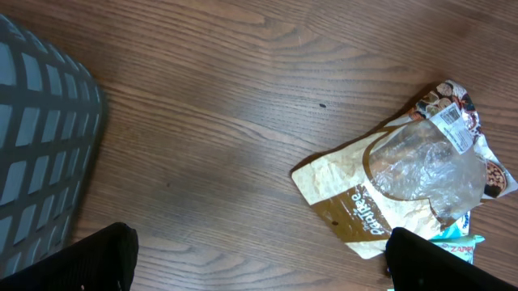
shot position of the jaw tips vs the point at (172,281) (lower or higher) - Higher
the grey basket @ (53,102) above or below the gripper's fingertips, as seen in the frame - Above
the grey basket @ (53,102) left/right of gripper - Left
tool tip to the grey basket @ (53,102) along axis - 10.7 centimetres
